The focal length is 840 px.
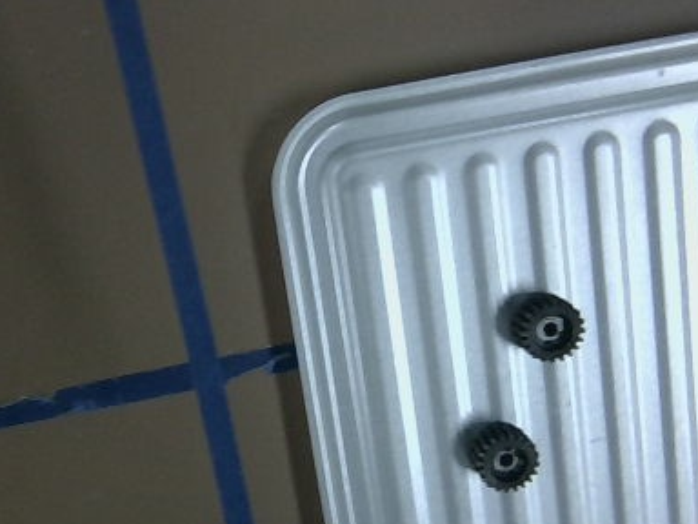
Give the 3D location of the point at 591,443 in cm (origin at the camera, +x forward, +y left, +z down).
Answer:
(30.2, -8.6, 6.4)

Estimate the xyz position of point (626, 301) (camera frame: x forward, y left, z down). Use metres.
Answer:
(0.294, -0.095, 0.013)

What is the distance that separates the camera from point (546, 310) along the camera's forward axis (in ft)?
0.915

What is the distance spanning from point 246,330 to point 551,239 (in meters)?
0.107

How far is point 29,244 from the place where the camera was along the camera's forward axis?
0.268m

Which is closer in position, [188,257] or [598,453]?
[188,257]

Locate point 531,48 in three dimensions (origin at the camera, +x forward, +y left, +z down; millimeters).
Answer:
(277, -59, -69)

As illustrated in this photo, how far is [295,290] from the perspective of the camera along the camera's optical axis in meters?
0.277

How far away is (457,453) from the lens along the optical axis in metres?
0.297

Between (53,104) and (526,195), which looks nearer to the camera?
(53,104)

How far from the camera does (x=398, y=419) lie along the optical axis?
29.2cm

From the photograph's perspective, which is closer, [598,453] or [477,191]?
[477,191]

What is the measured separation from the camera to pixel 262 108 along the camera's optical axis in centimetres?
27.0

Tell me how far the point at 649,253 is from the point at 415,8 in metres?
0.114

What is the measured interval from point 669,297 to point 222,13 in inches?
6.99

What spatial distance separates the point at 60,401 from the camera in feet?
0.914

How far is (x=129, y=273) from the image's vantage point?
0.274 m

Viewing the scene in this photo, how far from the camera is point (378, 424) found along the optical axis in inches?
11.48

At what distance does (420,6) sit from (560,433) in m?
0.154

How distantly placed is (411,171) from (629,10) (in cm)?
8.7
